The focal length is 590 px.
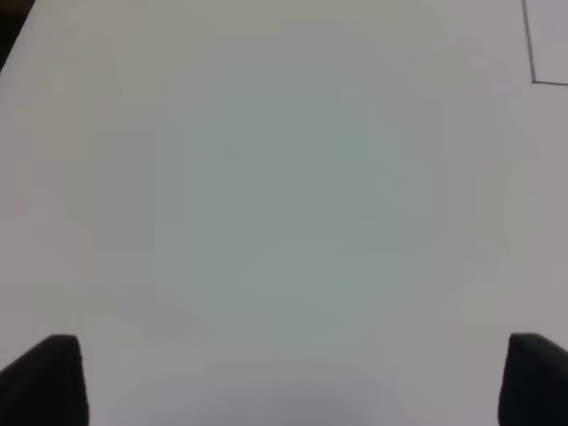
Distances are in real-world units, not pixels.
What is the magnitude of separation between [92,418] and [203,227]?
5.94 inches

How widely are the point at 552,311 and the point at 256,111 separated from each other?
0.907ft

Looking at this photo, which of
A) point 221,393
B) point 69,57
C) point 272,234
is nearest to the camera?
point 221,393

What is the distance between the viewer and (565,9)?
571 millimetres

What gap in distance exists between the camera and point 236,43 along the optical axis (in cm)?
53.5

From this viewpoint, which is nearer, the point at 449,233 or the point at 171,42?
the point at 449,233

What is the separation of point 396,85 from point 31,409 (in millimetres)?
468

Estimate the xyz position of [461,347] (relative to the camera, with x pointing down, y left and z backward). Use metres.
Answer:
(0.092, -0.122, -0.408)

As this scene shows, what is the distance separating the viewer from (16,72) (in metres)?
0.500

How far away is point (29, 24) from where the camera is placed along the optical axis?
52.5 cm

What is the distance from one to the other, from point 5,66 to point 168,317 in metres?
0.267

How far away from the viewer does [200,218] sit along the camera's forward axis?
0.447m

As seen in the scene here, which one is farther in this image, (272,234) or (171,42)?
(171,42)

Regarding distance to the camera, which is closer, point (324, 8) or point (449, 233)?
point (449, 233)

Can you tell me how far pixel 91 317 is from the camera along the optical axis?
401mm

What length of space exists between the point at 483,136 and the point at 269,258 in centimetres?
21.3

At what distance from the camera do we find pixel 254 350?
1.309ft

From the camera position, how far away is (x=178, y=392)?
0.382 m

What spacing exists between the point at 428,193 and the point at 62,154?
290mm

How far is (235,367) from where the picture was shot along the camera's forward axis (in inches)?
15.45

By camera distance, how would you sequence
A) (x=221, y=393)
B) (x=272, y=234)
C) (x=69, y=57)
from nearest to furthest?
(x=221, y=393) → (x=272, y=234) → (x=69, y=57)

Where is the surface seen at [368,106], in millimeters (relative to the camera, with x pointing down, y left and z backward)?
(-93, -73, -508)

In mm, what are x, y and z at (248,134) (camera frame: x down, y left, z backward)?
(-66, 30, -489)
